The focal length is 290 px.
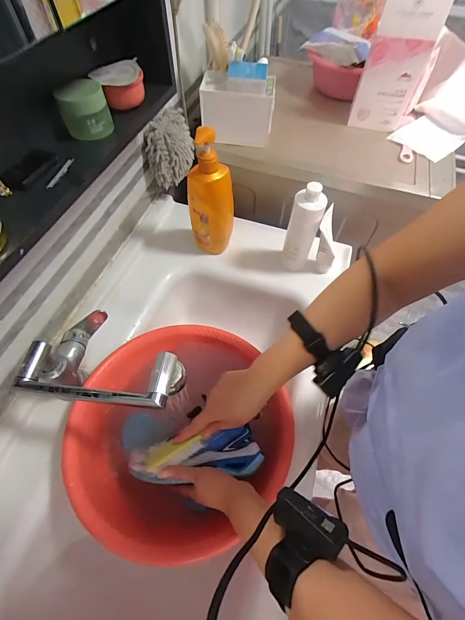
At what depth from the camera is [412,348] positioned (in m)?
0.267

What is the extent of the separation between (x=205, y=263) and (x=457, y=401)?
544mm

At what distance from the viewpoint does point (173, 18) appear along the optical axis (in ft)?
1.691

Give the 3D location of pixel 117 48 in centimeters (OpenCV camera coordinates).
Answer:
(-16.7, -37.8, 41.9)

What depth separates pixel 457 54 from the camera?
0.722 meters

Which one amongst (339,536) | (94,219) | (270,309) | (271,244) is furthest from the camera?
(271,244)

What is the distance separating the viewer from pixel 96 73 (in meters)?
0.423

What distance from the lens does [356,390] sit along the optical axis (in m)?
0.447

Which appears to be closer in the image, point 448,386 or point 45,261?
point 448,386

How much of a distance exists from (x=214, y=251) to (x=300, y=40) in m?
1.345

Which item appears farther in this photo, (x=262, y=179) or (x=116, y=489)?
(x=262, y=179)

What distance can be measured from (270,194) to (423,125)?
0.424m

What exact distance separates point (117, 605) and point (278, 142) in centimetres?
98.8

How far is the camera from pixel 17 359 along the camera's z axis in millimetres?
469

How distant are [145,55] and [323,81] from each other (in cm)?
55.6

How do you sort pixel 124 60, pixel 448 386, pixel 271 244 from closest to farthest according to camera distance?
pixel 448 386 < pixel 124 60 < pixel 271 244

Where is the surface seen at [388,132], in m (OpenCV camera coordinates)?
(0.397, -0.450, 0.734)

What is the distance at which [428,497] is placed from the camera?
215 millimetres

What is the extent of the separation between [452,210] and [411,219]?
48.8cm

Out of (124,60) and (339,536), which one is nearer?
(339,536)

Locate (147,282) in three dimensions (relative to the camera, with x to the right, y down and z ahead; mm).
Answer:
(-185, -60, 634)

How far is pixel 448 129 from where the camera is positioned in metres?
0.725

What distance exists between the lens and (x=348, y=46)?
70.2cm
